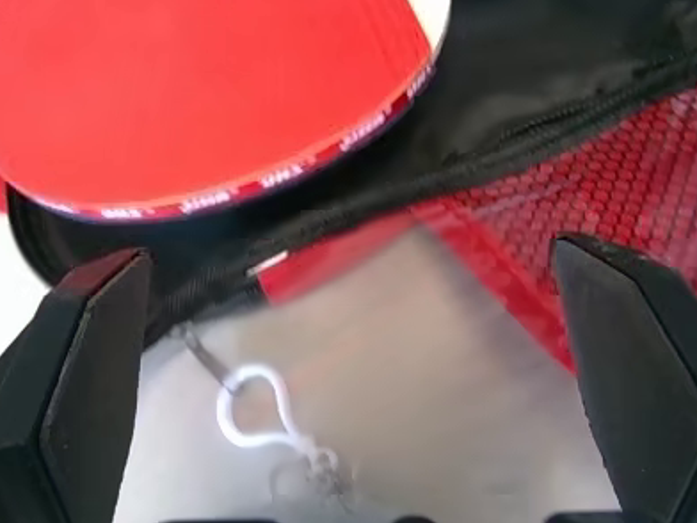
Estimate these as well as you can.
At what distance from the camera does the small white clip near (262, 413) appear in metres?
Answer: 0.227 m
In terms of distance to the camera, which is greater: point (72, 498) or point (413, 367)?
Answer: point (413, 367)
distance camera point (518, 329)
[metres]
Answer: 0.218 m
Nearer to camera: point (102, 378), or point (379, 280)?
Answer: point (102, 378)
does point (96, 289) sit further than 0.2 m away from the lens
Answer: no
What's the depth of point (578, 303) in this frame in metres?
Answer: 0.113 m
